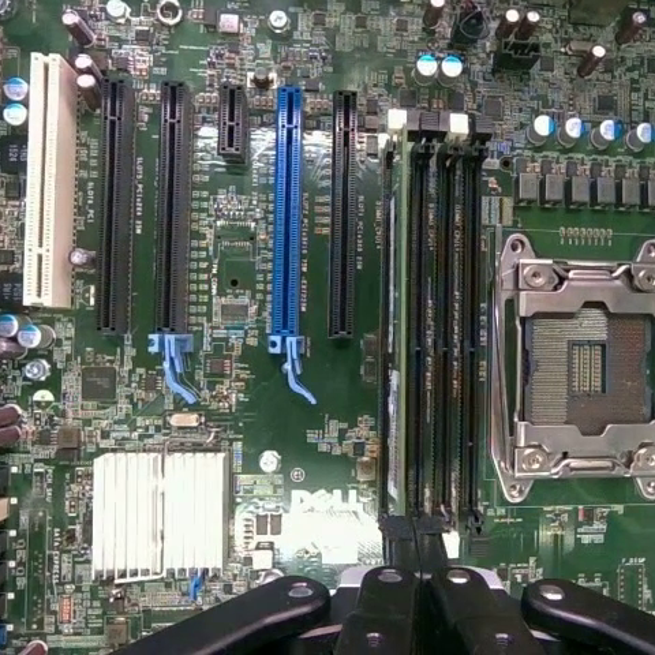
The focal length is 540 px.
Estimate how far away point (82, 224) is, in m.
0.194
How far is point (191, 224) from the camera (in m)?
0.199
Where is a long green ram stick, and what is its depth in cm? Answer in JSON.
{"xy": [390, 329], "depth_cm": 20.2}
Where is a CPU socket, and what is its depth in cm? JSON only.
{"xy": [591, 370], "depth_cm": 20.9}
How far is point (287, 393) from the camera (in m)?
0.200
